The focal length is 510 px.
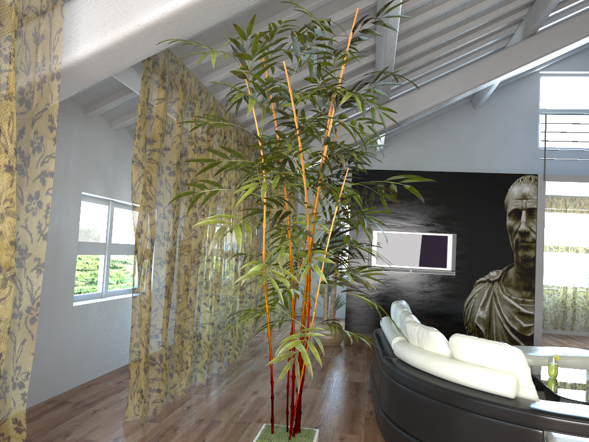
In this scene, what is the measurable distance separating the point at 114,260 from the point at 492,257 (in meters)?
5.56

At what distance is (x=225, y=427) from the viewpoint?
344 centimetres

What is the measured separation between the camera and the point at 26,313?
6.47 meters

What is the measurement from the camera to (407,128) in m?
9.73

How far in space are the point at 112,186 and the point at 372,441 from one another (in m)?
3.09

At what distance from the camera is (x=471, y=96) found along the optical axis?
9599 mm

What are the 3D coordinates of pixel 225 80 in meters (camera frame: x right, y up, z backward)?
(-0.64, 1.30, -4.75)

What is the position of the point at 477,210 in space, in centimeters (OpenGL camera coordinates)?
(284, 17, -792)

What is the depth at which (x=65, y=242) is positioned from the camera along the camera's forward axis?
398 centimetres

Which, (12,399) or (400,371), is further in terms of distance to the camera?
(12,399)

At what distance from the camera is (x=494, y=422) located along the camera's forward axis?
8.37ft

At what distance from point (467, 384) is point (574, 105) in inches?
337

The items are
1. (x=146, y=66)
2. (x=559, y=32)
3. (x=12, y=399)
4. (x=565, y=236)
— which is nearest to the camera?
(x=12, y=399)

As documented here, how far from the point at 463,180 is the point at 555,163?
2.61 metres

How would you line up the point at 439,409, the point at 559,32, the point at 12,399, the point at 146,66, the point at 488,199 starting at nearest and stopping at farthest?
the point at 439,409, the point at 12,399, the point at 559,32, the point at 488,199, the point at 146,66

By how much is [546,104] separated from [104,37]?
9190 millimetres

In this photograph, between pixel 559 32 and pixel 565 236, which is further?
pixel 565 236

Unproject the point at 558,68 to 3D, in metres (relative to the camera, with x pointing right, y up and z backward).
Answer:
(4.91, 2.83, -9.50)

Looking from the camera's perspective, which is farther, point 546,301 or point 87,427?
point 546,301

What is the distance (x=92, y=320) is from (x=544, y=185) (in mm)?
6667

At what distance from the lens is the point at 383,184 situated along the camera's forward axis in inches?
94.3

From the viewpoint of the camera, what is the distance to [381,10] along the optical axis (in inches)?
99.9

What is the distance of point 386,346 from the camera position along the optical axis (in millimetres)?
3984
